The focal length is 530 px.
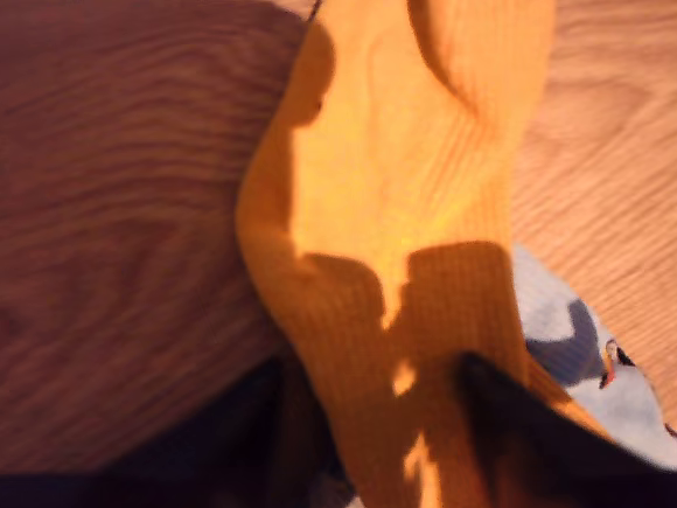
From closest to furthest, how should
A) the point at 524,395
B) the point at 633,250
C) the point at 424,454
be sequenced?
1. the point at 524,395
2. the point at 424,454
3. the point at 633,250

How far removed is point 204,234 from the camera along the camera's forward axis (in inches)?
5.27

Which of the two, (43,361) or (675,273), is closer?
(43,361)

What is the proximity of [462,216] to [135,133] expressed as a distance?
84mm

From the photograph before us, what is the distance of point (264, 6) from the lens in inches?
5.49

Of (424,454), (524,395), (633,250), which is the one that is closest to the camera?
(524,395)

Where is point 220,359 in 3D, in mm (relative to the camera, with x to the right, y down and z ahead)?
(-30, 26, 133)

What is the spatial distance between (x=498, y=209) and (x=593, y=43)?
7.1 cm

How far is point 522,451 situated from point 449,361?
50mm

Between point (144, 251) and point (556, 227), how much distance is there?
0.385 ft

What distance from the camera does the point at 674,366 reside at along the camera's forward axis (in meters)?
0.169

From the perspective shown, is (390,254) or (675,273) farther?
(675,273)

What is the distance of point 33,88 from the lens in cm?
12.5

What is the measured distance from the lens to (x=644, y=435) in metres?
0.141

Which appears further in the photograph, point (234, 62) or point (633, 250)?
point (633, 250)

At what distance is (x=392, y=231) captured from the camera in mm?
133

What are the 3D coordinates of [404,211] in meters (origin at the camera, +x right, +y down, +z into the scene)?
(0.017, -0.011, 0.134)

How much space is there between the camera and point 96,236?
0.128m

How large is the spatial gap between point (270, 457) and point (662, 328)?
0.138 metres

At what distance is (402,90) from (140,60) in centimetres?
6.5

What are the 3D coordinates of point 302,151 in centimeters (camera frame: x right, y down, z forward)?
(-0.9, -2.5, 12.9)

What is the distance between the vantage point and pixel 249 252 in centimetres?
13.1

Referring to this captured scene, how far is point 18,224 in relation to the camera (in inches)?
4.87
